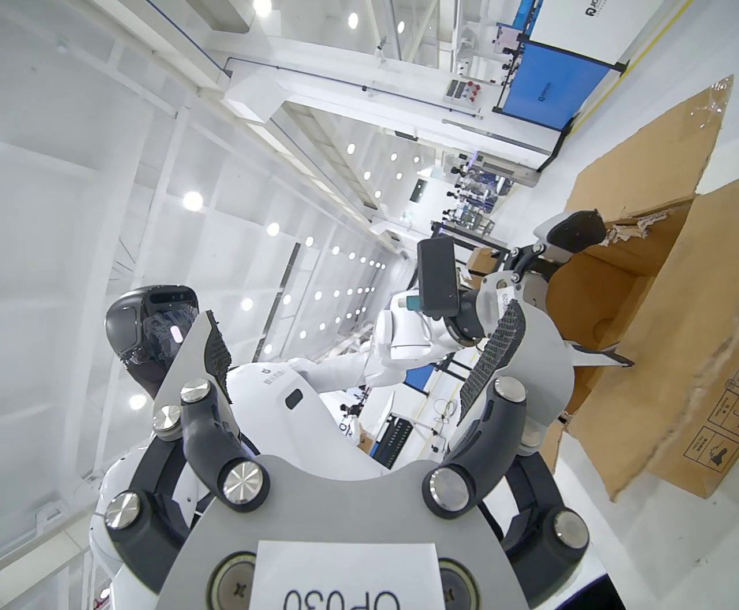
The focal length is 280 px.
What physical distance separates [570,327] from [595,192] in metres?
0.253

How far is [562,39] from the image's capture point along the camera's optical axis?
8.113ft

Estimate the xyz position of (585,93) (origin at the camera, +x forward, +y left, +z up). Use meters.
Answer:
(2.890, -2.705, 2.324)

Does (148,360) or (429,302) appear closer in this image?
(429,302)

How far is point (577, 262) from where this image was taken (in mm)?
479

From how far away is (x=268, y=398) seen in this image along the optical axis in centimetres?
52.5

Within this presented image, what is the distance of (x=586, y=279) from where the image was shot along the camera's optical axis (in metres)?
0.476

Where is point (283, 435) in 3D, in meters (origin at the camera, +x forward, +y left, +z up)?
(0.496, 0.131, -0.259)

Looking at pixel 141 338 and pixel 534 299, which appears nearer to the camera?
pixel 534 299

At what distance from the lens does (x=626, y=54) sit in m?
2.201

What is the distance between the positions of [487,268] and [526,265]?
4.552 ft

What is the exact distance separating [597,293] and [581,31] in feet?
11.753

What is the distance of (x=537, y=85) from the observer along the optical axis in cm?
311.3

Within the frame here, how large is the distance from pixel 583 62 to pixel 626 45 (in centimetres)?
43.8

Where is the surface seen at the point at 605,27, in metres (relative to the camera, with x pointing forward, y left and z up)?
(2.131, -2.334, 2.452)

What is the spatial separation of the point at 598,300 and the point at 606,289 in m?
0.023

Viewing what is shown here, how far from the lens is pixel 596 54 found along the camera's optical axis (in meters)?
2.416

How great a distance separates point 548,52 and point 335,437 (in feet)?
13.761

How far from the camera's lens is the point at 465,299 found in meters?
0.311

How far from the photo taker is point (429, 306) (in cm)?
24.6
